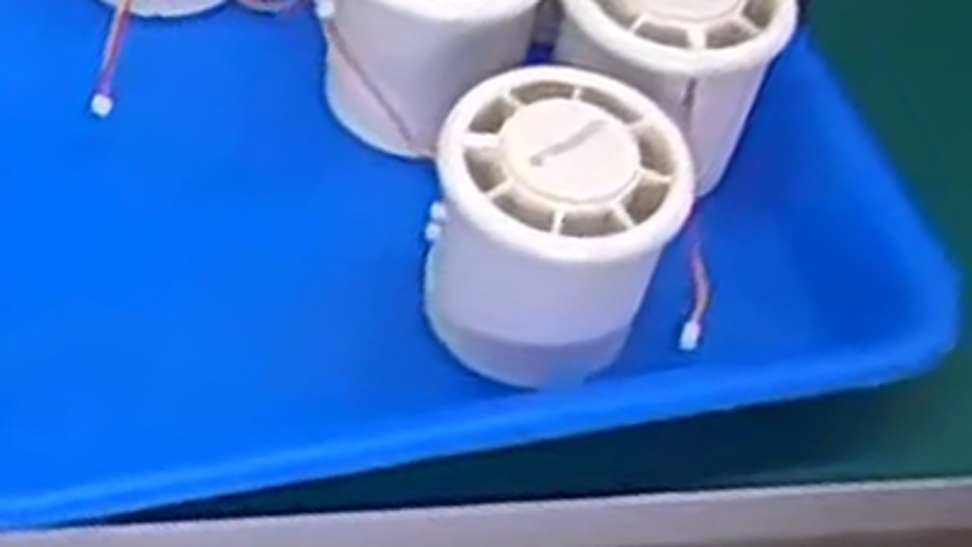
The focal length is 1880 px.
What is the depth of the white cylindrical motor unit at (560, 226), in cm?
44.4
